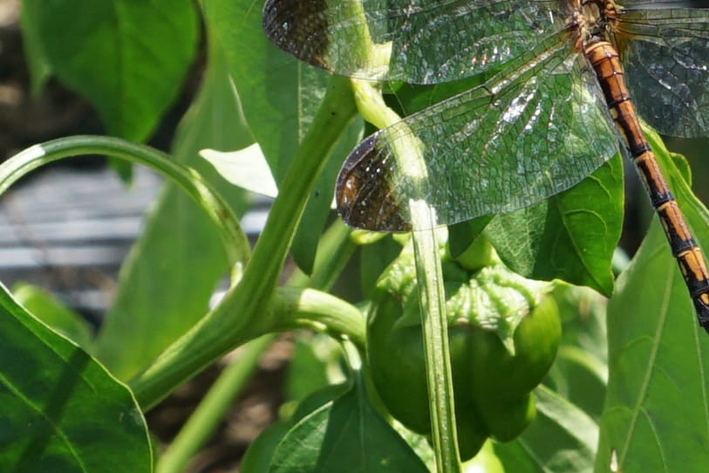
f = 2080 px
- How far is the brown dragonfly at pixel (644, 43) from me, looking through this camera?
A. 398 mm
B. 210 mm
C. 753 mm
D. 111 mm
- B. 210 mm
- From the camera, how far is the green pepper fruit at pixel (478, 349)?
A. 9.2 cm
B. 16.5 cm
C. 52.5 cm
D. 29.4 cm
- B. 16.5 cm
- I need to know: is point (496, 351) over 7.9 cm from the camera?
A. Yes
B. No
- A. Yes
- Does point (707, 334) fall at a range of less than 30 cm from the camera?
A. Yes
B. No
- A. Yes
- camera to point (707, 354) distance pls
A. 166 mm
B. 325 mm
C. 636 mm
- A. 166 mm
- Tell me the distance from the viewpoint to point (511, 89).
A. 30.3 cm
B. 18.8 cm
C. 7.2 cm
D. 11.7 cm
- B. 18.8 cm
